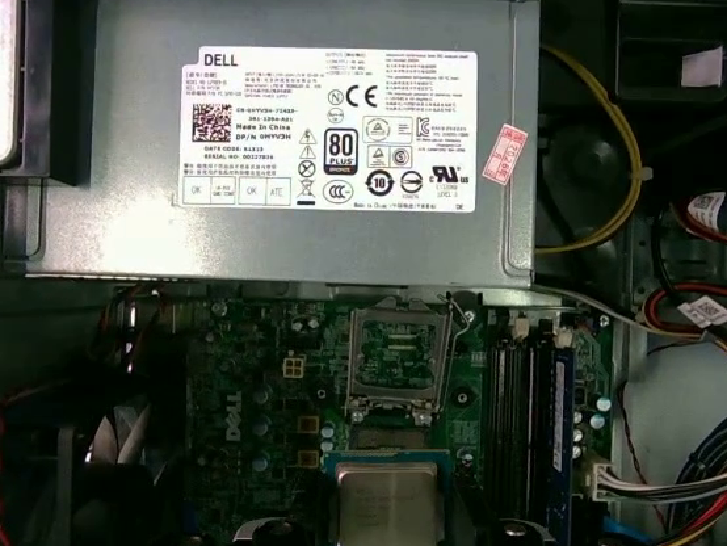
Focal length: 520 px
As seen in the photo, which lies farther from the camera: the point at x=210, y=229 or the point at x=162, y=515?
point at x=162, y=515
Check whether the point at x=41, y=378 lies at a greater depth than the point at x=483, y=466.
no
Depth to the point at x=49, y=238, please. [cm] Just the number.
13.4
What's the camera's distance to the point at x=21, y=508? [cm] Just the number.
13.1
Estimate the real-world distance between the point at x=391, y=276 and the point at x=483, y=466. [cm] Just the number.
18.2
Depth reading at the point at x=391, y=276? [cm] Just the number.
13.6
What is the true 3D distance from the point at x=162, y=515 to the point at x=21, y=508? [cm] Just the number.
9.4
